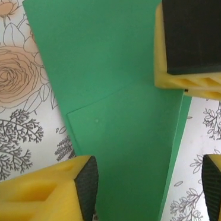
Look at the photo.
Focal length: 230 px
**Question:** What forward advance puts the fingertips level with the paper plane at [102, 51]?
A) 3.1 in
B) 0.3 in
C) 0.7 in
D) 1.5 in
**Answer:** A)

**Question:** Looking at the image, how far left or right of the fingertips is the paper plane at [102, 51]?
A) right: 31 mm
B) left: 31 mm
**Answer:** B)

